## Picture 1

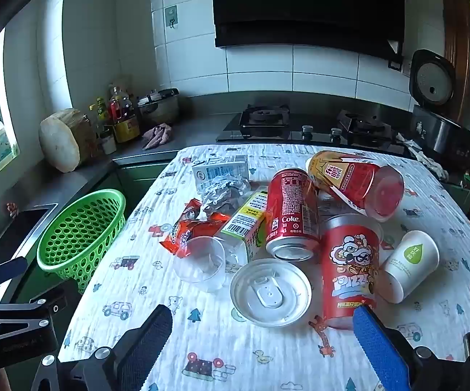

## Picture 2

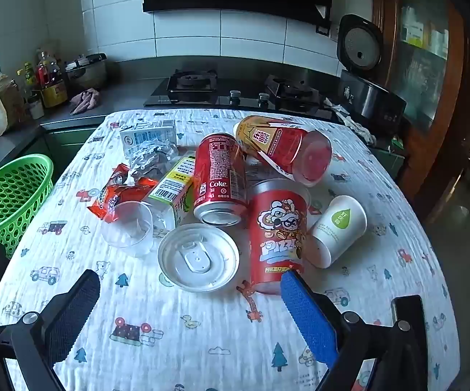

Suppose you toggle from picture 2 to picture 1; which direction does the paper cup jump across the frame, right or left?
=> right
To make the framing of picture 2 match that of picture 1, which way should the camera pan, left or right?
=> left
